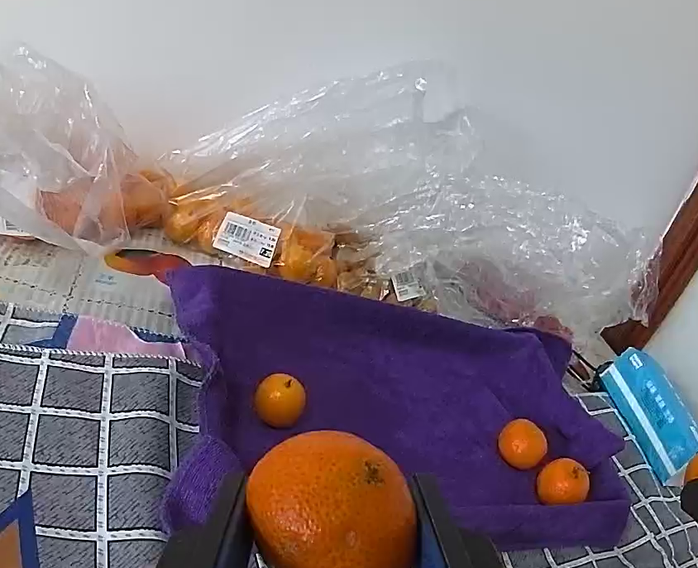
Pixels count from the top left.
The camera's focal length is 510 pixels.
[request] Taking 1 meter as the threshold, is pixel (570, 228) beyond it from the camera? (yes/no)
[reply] no
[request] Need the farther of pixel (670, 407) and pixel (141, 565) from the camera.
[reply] pixel (670, 407)
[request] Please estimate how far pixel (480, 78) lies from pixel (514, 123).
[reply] 0.074 meters
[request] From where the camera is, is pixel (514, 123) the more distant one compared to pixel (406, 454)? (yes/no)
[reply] yes
